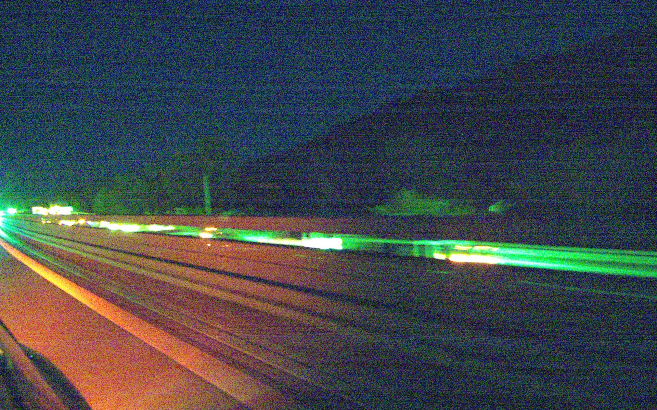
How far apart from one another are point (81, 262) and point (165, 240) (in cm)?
509

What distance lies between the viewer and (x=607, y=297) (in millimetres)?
1783

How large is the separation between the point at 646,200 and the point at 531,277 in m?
48.2

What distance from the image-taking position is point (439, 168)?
121 feet

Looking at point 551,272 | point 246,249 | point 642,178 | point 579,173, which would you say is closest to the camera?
point 551,272

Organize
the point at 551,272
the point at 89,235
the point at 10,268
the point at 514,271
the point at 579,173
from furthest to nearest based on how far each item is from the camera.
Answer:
the point at 579,173, the point at 10,268, the point at 89,235, the point at 514,271, the point at 551,272

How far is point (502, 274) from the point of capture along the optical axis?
2100 mm

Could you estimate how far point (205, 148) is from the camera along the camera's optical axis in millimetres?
79720

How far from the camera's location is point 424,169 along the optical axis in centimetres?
4067

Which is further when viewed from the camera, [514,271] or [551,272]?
[514,271]

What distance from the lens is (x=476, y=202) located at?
38.2 m

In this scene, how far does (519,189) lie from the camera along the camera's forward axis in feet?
238

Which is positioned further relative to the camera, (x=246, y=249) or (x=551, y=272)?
(x=246, y=249)

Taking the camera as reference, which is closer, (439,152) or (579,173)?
(579,173)

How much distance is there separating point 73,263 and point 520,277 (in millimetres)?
11700

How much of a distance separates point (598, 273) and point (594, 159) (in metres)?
41.2

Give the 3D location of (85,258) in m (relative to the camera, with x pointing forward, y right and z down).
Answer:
(10.68, -7.44, 1.67)

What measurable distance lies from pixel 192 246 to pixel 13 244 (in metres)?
9.77

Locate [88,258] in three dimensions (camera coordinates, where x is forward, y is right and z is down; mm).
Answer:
(10495, -7230, 1620)

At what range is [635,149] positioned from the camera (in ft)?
114

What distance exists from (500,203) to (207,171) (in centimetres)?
6223

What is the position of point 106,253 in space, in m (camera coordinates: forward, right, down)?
(11.26, -7.15, 1.60)

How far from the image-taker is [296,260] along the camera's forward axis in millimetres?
20372
